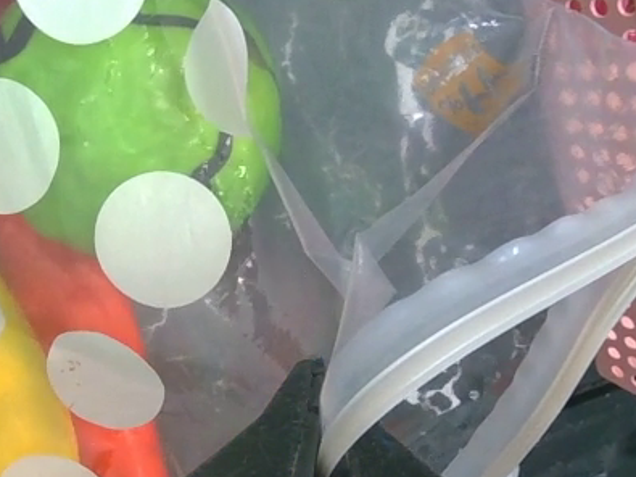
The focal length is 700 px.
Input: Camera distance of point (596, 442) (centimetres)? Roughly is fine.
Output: 47 cm
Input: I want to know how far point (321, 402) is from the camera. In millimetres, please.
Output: 113 mm
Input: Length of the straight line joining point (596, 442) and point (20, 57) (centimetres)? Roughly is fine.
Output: 45 cm
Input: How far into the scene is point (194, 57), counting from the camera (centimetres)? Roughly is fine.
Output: 15 cm
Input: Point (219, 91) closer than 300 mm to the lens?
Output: Yes
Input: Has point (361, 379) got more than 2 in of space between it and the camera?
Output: Yes
